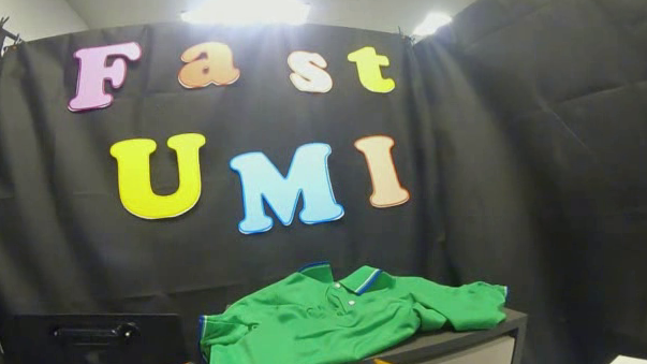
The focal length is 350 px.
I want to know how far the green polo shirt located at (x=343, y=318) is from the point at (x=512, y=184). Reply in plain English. That's roughly 92.4 centimetres.
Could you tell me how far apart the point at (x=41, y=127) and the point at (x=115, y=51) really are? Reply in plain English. 45.1 centimetres or so.
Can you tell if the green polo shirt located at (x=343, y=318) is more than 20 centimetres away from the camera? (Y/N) Y.
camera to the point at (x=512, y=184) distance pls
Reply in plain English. 108.0 centimetres, roughly.
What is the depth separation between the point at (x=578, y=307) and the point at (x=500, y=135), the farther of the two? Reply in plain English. Roughly 35.3 centimetres.
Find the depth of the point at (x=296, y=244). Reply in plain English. Estimated at 112.1 centimetres.
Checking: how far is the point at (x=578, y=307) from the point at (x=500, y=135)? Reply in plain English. Looks like 71.5 centimetres.
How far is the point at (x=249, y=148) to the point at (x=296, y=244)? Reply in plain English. My estimate is 40.7 centimetres.
